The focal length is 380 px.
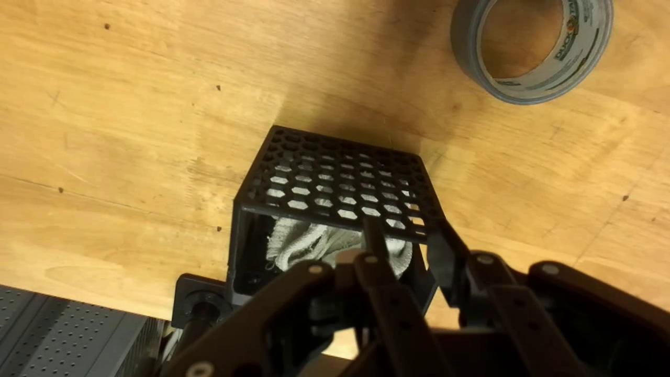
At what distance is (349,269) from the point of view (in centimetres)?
13.0

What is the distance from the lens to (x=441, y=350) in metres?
0.09

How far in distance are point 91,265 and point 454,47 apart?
0.42m

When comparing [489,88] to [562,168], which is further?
[562,168]

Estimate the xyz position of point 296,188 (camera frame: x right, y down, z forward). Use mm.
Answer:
(-30, -1, 284)

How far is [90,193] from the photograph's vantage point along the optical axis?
37.2cm

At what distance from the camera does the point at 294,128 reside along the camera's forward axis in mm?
333

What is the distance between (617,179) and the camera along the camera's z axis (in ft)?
1.15

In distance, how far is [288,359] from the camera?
101mm

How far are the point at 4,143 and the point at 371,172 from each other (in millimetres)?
334

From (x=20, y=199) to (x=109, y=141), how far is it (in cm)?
12.3

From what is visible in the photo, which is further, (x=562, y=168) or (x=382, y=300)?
(x=562, y=168)

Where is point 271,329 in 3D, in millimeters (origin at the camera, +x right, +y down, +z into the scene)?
(-16, 34, 93)

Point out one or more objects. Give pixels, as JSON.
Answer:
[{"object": "crumpled white towel", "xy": [309, 241]}]

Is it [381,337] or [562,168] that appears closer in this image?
[381,337]

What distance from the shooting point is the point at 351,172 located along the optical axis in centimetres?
28.3

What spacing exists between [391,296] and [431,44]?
0.820 ft

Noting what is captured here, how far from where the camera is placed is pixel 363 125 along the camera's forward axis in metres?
0.33
